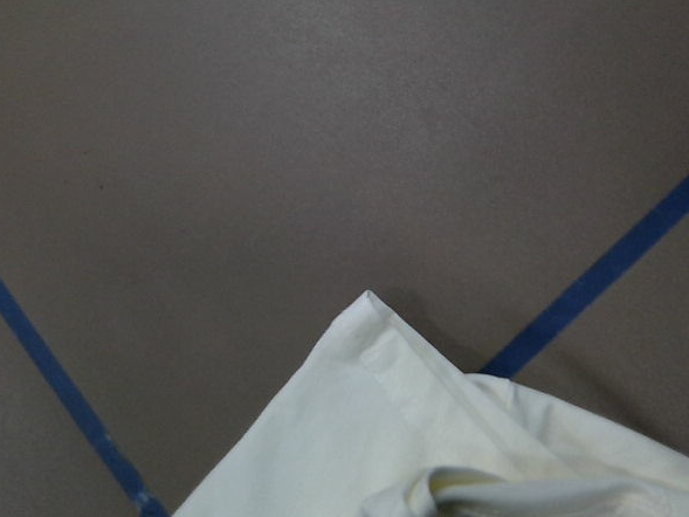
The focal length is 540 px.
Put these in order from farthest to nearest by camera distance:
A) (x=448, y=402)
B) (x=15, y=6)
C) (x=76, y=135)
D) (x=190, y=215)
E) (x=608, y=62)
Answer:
(x=15, y=6) → (x=76, y=135) → (x=190, y=215) → (x=608, y=62) → (x=448, y=402)

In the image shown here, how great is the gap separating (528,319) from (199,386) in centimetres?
13.9

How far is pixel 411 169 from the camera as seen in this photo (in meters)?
0.229

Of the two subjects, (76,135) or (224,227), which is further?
(76,135)

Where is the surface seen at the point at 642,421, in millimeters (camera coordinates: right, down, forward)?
(107, 59, 193)

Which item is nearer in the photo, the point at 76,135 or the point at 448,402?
the point at 448,402

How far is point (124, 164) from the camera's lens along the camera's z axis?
0.859 feet

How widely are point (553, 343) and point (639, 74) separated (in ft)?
0.367

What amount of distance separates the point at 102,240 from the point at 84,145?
5.1 cm

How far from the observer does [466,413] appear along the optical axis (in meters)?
0.195

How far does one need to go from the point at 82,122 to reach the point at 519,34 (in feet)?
0.693

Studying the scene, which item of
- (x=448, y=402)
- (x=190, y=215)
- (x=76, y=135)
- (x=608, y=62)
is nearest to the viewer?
(x=448, y=402)

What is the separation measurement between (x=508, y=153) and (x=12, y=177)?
0.243 meters

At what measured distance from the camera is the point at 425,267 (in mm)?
221

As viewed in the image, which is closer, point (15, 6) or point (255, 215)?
point (255, 215)

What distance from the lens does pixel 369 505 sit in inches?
6.89

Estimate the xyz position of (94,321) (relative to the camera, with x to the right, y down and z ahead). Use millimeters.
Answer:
(-117, 29, 252)

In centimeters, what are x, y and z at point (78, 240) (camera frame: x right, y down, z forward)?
(-12.8, -0.9, 26.1)

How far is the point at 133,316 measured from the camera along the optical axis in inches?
9.73

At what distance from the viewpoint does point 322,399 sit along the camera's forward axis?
0.215 m

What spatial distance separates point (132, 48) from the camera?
0.272 metres

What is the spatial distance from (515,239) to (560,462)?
8.3cm

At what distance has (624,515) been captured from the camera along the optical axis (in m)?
0.173
